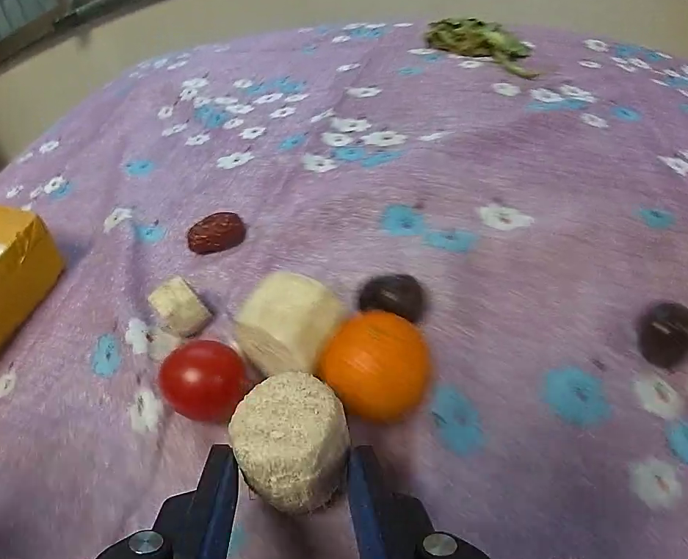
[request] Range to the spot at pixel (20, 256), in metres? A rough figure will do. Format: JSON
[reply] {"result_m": 0.21}
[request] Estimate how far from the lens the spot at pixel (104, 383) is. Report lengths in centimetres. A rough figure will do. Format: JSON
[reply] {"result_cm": 17}
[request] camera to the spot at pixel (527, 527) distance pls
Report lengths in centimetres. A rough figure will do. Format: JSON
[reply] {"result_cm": 11}
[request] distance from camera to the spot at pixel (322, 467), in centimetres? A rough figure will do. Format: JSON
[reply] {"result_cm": 10}
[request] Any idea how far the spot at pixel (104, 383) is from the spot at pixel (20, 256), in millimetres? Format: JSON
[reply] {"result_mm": 104}
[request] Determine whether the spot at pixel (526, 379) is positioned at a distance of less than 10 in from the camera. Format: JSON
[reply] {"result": true}
